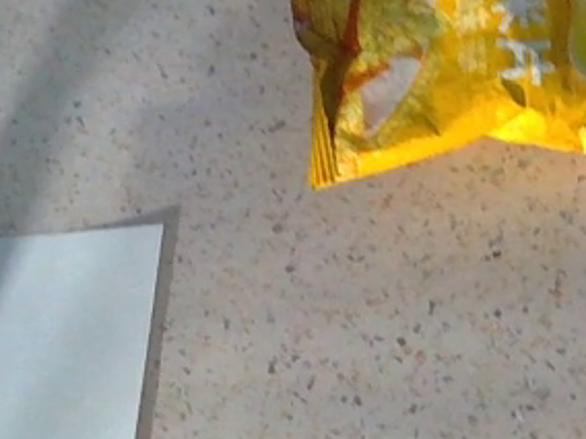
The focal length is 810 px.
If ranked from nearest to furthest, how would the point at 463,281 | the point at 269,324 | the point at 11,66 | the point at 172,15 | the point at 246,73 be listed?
the point at 463,281, the point at 269,324, the point at 246,73, the point at 172,15, the point at 11,66

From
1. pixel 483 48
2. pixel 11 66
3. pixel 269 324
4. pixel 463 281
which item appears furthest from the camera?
pixel 11 66

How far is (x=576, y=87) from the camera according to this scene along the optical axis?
0.245 metres

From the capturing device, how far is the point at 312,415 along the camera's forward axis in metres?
0.282

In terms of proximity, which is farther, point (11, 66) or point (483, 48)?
point (11, 66)

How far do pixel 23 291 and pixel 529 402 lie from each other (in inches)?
8.42

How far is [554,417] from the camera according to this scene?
9.97 inches

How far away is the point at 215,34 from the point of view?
359mm

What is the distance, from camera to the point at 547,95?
0.245 meters

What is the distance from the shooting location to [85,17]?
1.304 ft

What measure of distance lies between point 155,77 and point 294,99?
7.3cm

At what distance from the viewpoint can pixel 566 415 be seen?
25.2 cm

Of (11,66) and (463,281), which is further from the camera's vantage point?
(11,66)

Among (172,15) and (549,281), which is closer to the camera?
(549,281)

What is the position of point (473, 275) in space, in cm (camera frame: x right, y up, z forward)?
(6.0, -1.8, 27.7)

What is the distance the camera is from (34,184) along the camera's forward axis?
371 mm

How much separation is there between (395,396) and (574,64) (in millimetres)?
120

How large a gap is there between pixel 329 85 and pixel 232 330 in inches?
3.88

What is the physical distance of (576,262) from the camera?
10.47 inches

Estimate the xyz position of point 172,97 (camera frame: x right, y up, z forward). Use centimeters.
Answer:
(-5.4, 5.5, 35.6)

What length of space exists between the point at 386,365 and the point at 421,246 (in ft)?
0.142

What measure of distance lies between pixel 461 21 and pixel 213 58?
0.132 meters

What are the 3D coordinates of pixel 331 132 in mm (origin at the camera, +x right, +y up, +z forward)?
(13, 29, 271)
